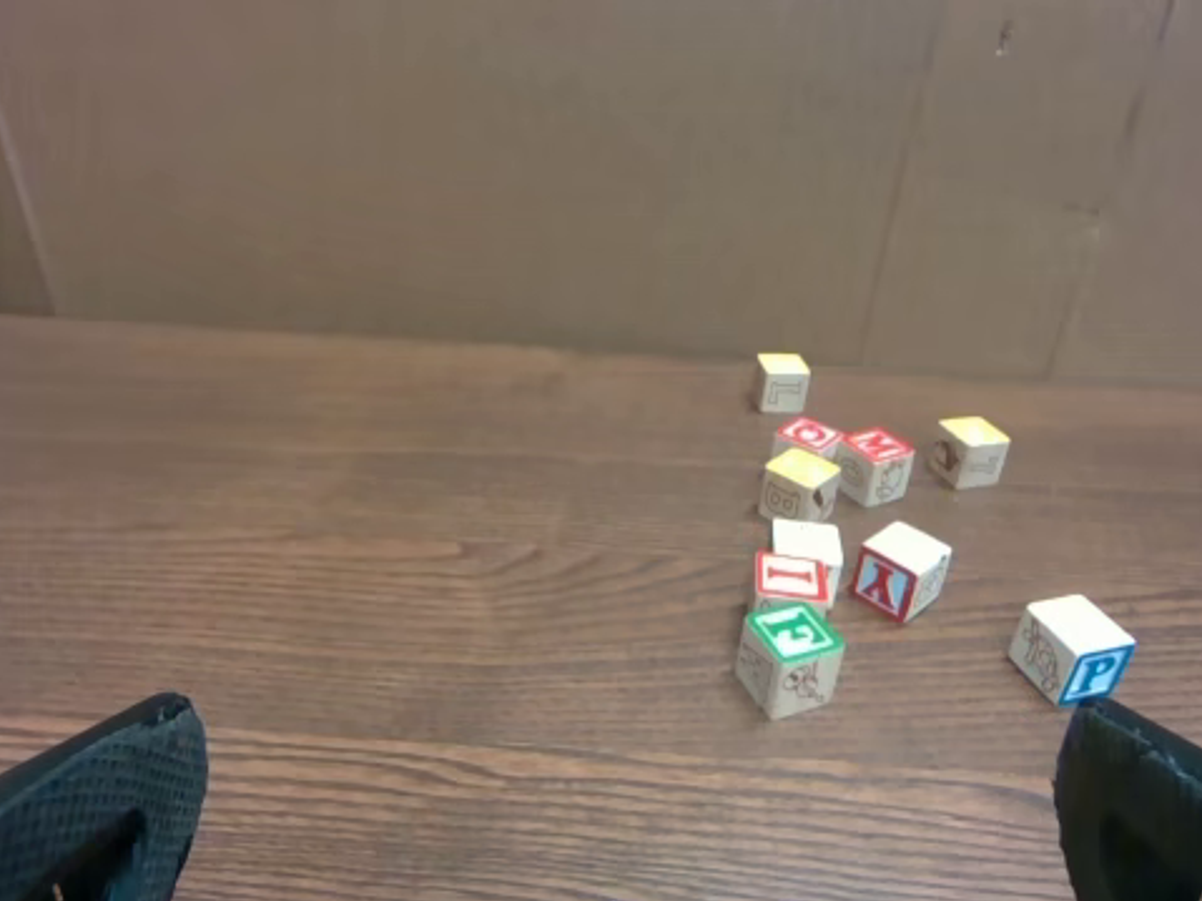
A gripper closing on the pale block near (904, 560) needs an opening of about 3.8 centimetres.
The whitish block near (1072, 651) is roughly 4.4 centimetres across.
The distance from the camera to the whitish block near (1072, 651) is 31.9 centimetres.
